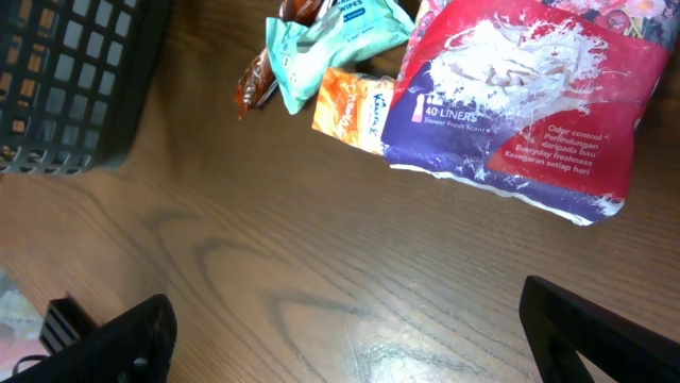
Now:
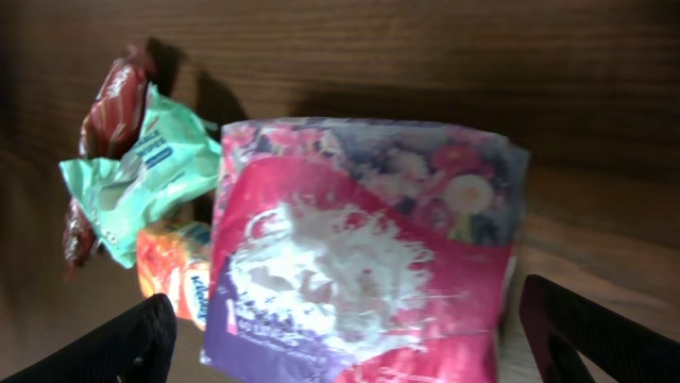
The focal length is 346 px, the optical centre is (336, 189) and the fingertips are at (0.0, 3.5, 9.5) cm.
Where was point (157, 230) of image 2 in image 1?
[340, 71]
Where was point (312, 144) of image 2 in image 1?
out of view
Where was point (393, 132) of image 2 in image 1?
out of view
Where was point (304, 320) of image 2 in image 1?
[486, 102]
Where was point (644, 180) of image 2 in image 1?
out of view
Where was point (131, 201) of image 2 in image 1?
[323, 47]
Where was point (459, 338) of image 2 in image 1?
[618, 104]
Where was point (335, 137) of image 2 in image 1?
out of view
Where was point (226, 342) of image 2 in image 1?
[408, 129]
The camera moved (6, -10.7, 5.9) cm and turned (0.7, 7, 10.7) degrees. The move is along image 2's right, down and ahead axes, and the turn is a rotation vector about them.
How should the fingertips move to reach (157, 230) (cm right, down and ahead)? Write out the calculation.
In image 1: (340, 71)
Lens distortion: small
With the camera's turn undone = (340, 71) rotated by (-0.7, -7, -10.7) degrees = (276, 80)
Parallax in y = 80 - 230 = -150 px
Pixels from centre = 80 - 189 = -109 px
Depth = (focal length * move down - pixels from centre * move ahead) / parallax = (346 * (-10.7) - (-109) * 5.9) / (-150) = (-3702.2 - (-643.1)) / (-150) = -3059.1 / (-150) = 20.4 cm
Right of the camera = (x - centre x) * depth / focal length = (157 - 336) * 20.4 / 346 = -10.6 cm
Down from the camera = (y - centre y) * depth / focal length = (230 - 189) * 20.4 / 346 = 2.4 cm
Offset = (right, down, depth) - fingertips = (-10.6, 2.4, 20.4) - (0.0, 3.5, 9.5) = (-10.6, -1.1, 10.9) cm
Would closing now pinch that exact spot? no
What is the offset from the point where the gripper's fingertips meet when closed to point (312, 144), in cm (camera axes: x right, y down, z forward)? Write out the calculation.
In image 1: out of view, so can't triangulate
Estimated depth ≈ 13.8 cm
Right of the camera = (x - centre x) * depth / focal length = (312 - 336) * 13.8 / 346 = -1.0 cm
Down from the camera = (y - centre y) * depth / focal length = (144 - 189) * 13.8 / 346 = -1.8 cm
Offset = (right, down, depth) - fingertips = (-1.0, -1.8, 13.8) - (0.0, 3.5, 9.5) = (-1.0, -5.3, 4.3) cm
Would closing now pinch that exact spot? no
